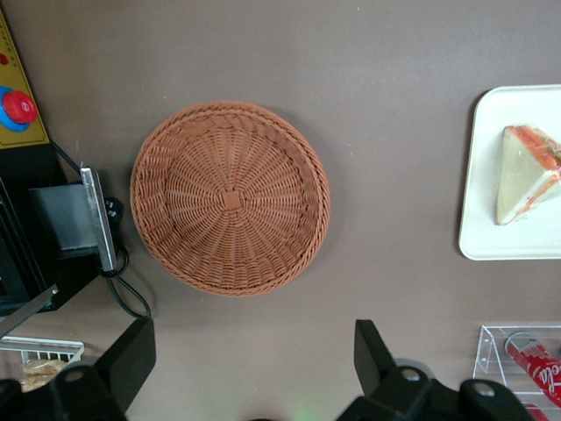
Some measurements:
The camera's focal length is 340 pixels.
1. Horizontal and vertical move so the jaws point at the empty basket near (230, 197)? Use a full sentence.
The alignment correction needed for the empty basket in the tool frame is 6.9 centimeters left and 1.7 centimeters up.
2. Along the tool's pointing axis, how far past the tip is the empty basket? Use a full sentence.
Moving straight along its axis, the tool tip reaches the level of the empty basket after 38.1 centimeters.
